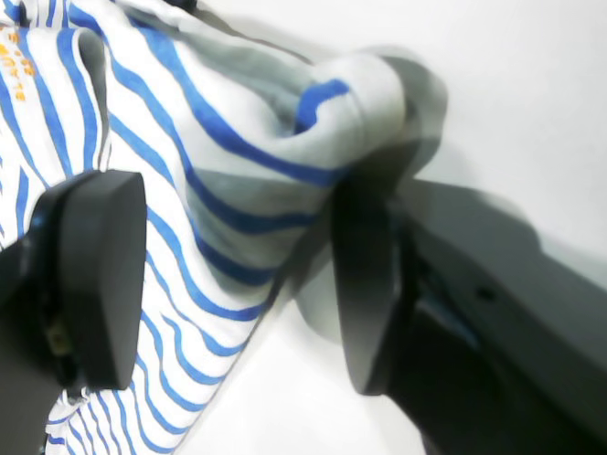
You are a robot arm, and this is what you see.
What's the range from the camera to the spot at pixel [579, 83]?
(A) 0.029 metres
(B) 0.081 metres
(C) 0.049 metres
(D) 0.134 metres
(B) 0.081 metres
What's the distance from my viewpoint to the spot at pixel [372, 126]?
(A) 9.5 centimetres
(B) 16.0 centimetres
(A) 9.5 centimetres
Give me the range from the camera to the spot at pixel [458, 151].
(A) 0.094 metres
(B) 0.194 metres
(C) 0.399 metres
(A) 0.094 metres
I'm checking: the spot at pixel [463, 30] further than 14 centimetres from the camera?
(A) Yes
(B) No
(B) No
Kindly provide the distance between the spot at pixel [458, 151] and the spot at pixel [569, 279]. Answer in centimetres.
2.8 centimetres
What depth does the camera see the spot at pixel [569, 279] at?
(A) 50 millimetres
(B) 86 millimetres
(B) 86 millimetres
